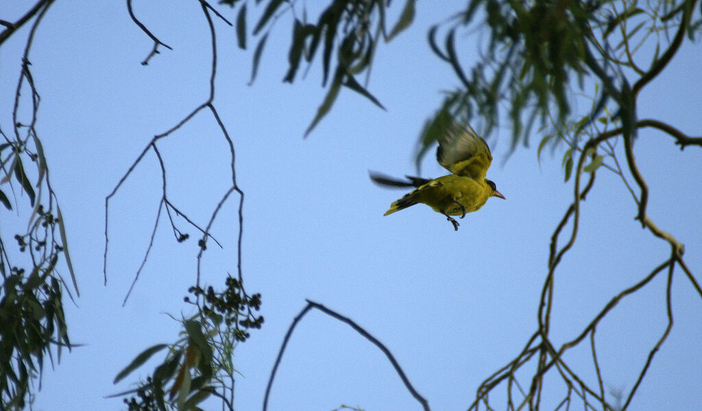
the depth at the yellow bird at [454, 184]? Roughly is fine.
approx. 77 in
